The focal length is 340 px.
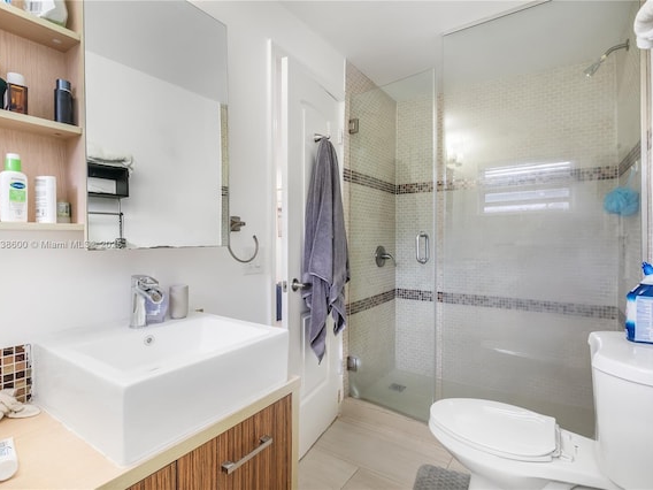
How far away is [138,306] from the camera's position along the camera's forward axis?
1.11 m

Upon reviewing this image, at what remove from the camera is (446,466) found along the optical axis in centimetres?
175

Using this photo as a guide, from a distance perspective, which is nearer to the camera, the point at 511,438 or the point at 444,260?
the point at 511,438

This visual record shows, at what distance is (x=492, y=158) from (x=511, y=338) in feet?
3.83

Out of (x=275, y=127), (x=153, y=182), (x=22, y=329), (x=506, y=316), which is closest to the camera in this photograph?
(x=22, y=329)

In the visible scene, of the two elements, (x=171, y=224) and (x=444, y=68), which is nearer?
(x=171, y=224)

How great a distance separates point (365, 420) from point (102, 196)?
1961 mm

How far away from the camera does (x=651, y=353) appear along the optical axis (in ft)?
3.55

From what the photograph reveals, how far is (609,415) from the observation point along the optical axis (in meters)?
1.05

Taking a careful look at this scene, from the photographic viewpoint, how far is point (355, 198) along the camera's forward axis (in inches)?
94.7

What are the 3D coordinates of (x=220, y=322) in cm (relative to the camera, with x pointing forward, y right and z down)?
(120, -36, 27)

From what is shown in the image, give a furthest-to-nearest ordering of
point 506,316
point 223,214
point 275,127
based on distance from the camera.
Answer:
1. point 506,316
2. point 275,127
3. point 223,214

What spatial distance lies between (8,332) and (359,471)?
1583mm

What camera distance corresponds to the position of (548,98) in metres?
1.99

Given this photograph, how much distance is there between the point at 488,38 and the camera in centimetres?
201

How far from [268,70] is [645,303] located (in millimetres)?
1821

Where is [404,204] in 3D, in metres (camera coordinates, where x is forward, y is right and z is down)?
(2.66, 0.61, -0.32)

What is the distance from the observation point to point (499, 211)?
2.13 metres

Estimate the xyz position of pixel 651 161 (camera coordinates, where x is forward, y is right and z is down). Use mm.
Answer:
(1330, 1325, -340)

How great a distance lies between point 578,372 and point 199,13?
2611 mm

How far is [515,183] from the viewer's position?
2.08 meters

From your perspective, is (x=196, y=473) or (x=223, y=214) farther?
(x=223, y=214)

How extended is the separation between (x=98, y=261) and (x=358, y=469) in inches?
61.0
